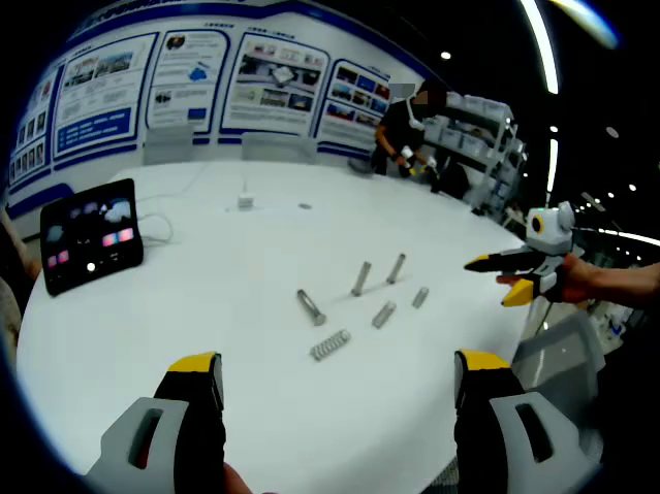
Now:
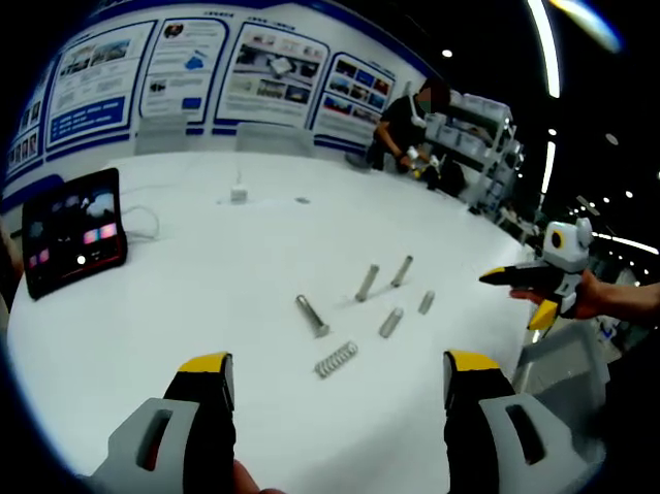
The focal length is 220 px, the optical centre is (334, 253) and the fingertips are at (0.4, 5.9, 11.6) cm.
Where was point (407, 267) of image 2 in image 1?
[401, 265]
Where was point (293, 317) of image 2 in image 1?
[293, 309]
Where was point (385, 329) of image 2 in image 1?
[378, 320]
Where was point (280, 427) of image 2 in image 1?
[276, 404]
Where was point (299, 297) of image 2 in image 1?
[298, 292]
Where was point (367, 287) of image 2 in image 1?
[361, 282]
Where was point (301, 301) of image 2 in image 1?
[300, 295]
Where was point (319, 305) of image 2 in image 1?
[317, 299]
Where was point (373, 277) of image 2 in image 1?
[366, 273]
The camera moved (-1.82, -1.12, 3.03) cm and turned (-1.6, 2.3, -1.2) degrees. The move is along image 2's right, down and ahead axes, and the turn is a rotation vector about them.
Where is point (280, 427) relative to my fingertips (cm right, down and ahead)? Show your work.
Match in image 1: (276, 404)
Lens distortion: too large to triangulate
Depth by eye ≈ 13.7 cm
Right of the camera ≈ -4.6 cm
Down from the camera ≈ 14.7 cm
From the fingertips = (right, down, depth) - fingertips = (-4.6, 14.7, 13.7) - (0.4, 5.9, 11.6) = (-5.0, 8.8, 2.1) cm
Would the fingertips close on that exact spot? no
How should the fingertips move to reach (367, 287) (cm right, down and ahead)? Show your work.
Match in image 1: (361, 282)
Lens distortion: small
Corrected for the turn = (361, 282) rotated by (1.6, -2.3, 1.2) degrees = (351, 276)
Parallax in x = 351 - 367 = -16 px
Pixels from centre = 351 - 334 = 17 px
Depth = (focal length × move right - pixels from centre × move ahead) / parallax = (220 × (-1.82) - 17 × 3.03) / (-16) = (-400.4 - 51.51) / (-16) = -451.91 / (-16) = 28.2 cm
Right of the camera = (x - centre x) × depth / focal length = (367 - 334) × 28.2 / 220 = 4.2 cm
Down from the camera = (y - centre y) × depth / focal length = (287 - 253) × 28.2 / 220 = 4.4 cm
From the fingertips = (right, down, depth) - fingertips = (4.2, 4.4, 28.2) - (0.4, 5.9, 11.6) = (3.8, -1.5, 16.6) cm
Would the fingertips close on that exact spot? no
